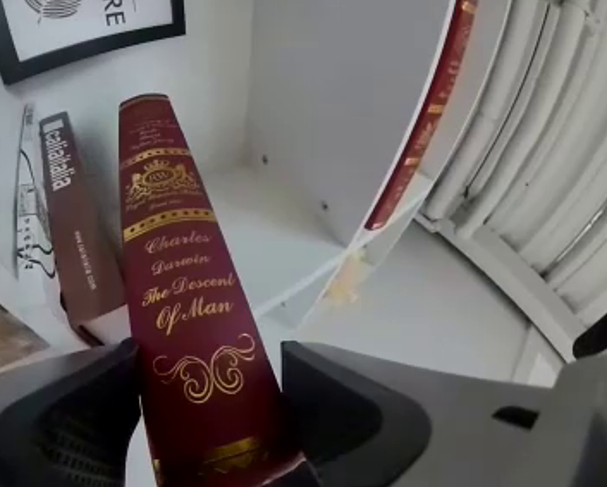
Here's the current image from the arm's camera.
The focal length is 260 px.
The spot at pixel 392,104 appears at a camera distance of two hundred thirty-six millimetres.
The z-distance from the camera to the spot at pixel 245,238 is three hundred forty millimetres.
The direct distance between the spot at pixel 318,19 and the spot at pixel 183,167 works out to two hundred forty-nine millimetres.
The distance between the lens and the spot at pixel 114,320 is ninety-six millimetres.
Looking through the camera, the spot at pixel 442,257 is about one thousand four hundred one millimetres away.
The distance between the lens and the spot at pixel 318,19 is two hundred thirty-one millimetres.
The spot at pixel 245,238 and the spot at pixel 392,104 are two hundred thirty-one millimetres apart.
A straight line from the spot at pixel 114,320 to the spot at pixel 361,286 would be one thousand ninety-three millimetres long.
